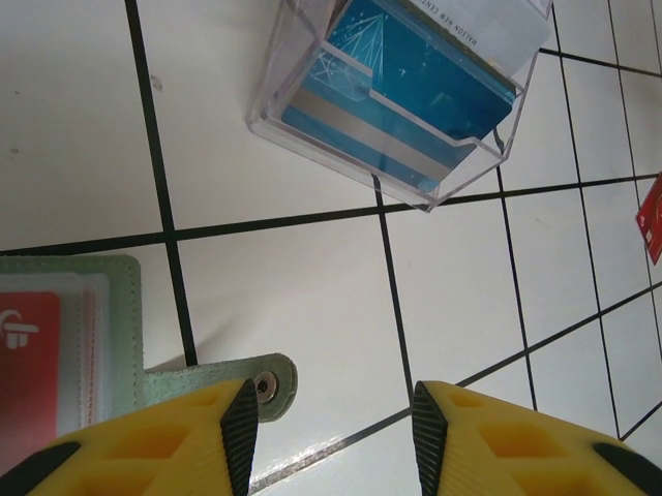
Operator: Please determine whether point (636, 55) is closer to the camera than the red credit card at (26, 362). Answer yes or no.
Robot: No.
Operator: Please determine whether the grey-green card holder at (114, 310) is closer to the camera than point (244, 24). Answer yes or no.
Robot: Yes.
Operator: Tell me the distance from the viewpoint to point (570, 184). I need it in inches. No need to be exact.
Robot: 12
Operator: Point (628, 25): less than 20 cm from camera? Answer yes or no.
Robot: No.
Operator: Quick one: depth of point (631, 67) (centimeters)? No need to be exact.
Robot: 38
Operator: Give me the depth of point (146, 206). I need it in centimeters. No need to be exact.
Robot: 14
